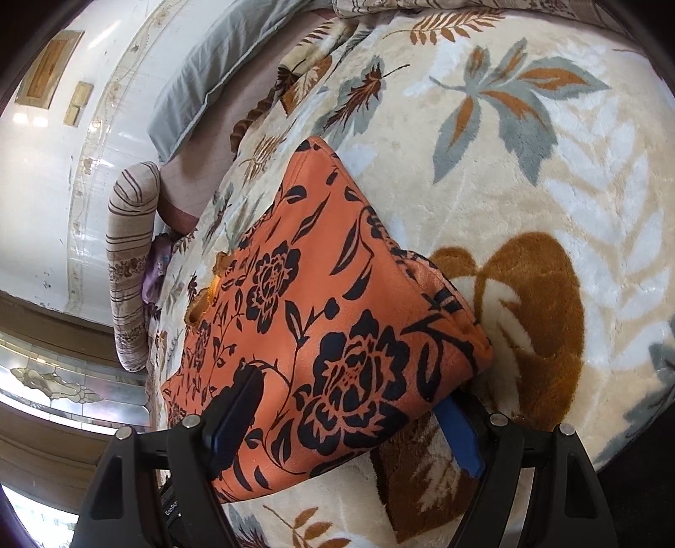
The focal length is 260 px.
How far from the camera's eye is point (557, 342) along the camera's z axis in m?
0.076

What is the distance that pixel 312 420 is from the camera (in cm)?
11.7

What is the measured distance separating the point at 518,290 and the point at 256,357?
16.8 cm

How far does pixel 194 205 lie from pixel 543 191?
2.389 ft

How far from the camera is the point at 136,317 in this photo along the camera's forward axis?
654mm

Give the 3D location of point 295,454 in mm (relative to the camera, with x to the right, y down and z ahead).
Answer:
(-25, 85, 120)

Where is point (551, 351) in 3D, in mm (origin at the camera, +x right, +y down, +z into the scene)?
(85, 22, 78)

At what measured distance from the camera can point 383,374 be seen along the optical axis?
95 mm

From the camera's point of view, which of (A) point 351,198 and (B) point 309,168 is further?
(B) point 309,168

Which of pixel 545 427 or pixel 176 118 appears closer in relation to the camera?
pixel 545 427

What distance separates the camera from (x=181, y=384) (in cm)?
34.3

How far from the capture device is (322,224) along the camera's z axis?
0.545ft

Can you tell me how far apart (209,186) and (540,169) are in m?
0.680

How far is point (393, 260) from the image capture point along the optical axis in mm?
107

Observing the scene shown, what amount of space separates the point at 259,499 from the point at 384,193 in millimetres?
280

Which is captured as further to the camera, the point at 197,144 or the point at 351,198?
the point at 197,144

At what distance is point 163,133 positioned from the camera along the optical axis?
1.267 ft
